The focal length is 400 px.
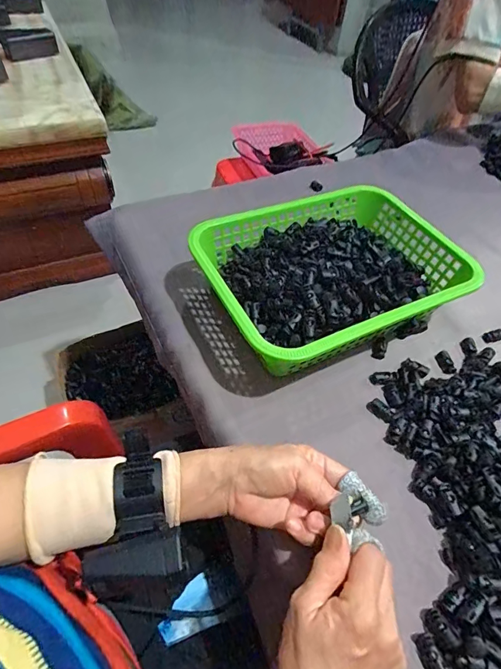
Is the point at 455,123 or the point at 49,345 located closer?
the point at 455,123

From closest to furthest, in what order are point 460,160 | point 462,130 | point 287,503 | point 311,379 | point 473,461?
1. point 287,503
2. point 473,461
3. point 311,379
4. point 460,160
5. point 462,130

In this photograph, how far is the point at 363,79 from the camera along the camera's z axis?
42.32 inches

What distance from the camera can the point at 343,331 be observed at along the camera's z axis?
38.1 cm

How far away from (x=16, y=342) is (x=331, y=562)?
102.3 cm

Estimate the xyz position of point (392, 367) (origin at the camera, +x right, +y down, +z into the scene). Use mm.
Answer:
(161, 38, 453)

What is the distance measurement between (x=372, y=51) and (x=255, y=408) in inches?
42.06

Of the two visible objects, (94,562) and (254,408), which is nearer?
(94,562)

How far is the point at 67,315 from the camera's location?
1.087 meters

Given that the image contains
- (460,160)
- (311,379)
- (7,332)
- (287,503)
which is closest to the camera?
(287,503)

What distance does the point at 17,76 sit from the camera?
38.71 inches

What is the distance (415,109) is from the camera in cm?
92.9

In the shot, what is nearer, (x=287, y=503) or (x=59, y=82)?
(x=287, y=503)

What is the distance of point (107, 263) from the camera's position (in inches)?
46.30

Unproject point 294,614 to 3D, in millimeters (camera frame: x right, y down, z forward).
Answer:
(30, 190, 270)

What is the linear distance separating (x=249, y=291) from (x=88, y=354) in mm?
538

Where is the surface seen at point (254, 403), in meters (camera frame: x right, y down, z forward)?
(0.005, 0.072, 0.413)

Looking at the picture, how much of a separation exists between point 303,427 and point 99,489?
198mm

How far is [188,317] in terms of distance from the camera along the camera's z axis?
48.3cm

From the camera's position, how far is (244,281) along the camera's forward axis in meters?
0.463

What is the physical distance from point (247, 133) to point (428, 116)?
0.494 meters

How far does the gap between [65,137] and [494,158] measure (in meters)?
0.904

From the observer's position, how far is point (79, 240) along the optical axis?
1084 mm
